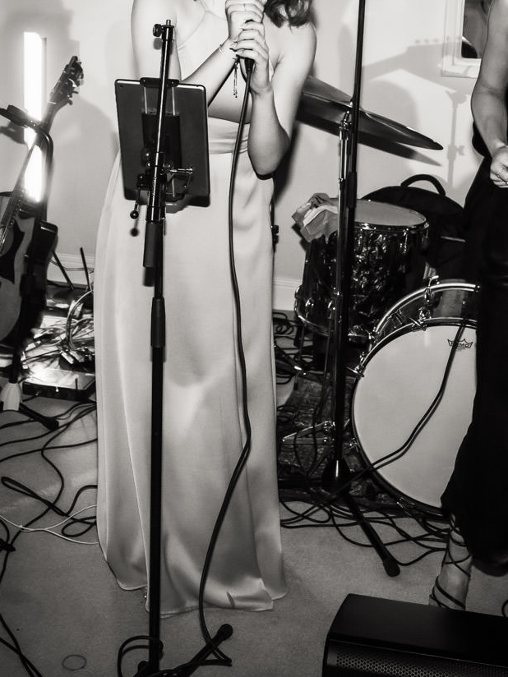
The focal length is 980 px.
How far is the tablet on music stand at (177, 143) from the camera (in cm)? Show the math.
Edge pixels: (171, 79), (171, 203)
Real span ≈ 29.1 cm
Apparent span = 203 − 79 = 124 px
Depth = focal length × real span / apparent span = 980 × 29.1 / 124 = 230.0 cm
